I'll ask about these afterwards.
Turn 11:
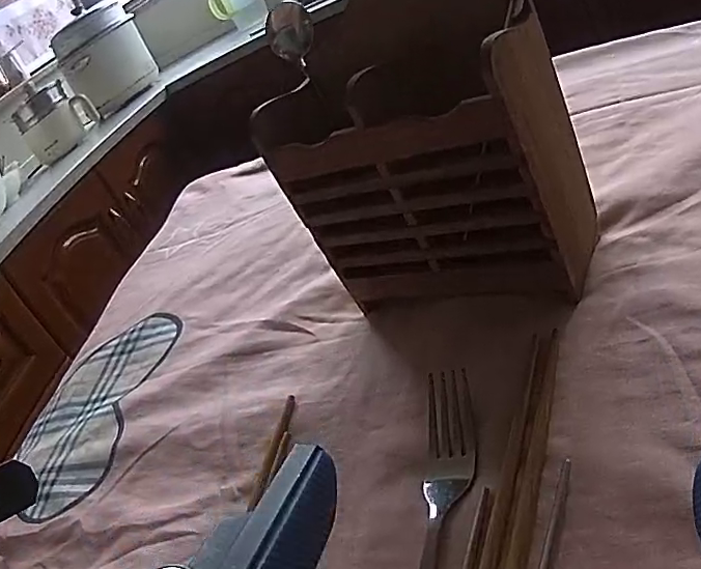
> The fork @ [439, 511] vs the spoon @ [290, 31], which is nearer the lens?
the fork
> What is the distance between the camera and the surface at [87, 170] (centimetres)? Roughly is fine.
135 centimeters
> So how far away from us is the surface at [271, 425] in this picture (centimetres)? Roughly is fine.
35 centimeters
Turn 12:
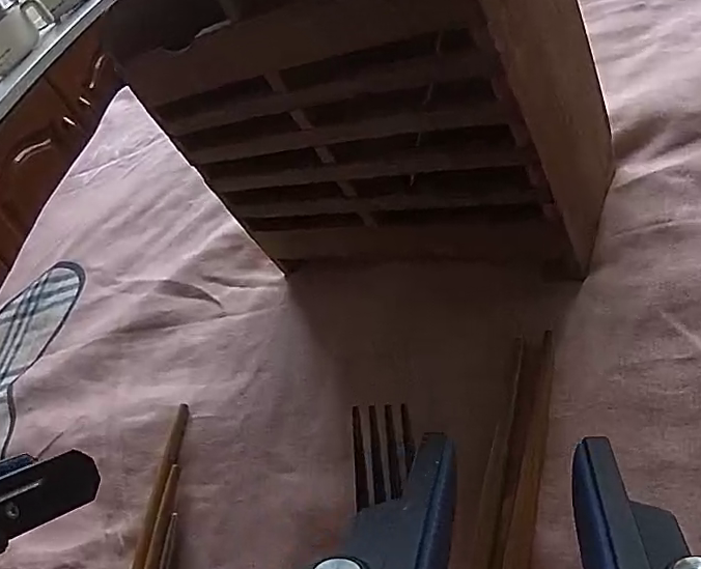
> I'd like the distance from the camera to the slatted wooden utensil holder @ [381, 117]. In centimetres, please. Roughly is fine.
18 centimeters
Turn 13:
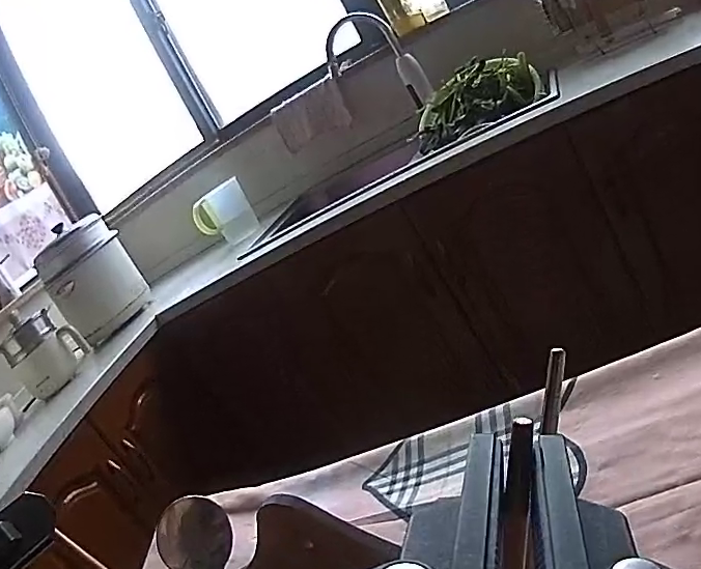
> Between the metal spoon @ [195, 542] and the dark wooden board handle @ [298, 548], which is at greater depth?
the metal spoon
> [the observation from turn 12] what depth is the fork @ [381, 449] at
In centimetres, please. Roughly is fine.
19 centimeters
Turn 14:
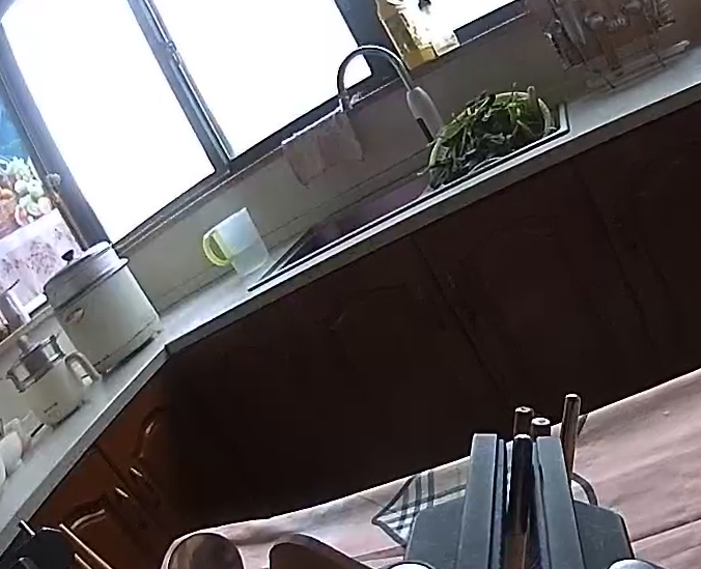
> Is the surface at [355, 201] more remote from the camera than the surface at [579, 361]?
yes
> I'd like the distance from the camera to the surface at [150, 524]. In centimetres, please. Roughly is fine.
129 centimeters
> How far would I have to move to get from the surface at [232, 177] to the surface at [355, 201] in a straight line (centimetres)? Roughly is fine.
43 centimeters
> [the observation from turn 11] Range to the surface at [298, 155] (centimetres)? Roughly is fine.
33 centimeters
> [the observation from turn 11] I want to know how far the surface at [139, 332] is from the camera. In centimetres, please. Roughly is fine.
53 centimeters
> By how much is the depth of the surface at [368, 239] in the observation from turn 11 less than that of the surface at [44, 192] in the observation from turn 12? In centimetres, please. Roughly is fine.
83 centimeters
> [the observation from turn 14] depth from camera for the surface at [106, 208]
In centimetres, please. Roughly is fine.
240 centimeters
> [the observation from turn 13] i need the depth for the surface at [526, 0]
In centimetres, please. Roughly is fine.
149 centimeters
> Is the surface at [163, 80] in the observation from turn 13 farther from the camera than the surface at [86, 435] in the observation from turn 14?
yes
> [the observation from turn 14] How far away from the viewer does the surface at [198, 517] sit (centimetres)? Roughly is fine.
141 centimeters
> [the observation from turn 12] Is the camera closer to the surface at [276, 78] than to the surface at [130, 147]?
yes
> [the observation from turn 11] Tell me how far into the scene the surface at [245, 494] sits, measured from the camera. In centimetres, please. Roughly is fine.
32 centimeters
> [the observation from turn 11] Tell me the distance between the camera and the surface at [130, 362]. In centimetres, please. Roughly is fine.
50 centimeters
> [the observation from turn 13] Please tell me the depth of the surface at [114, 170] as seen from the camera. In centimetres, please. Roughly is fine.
233 centimeters
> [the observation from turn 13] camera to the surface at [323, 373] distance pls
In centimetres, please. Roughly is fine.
149 centimeters
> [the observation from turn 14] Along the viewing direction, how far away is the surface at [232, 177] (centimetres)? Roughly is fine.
196 centimeters
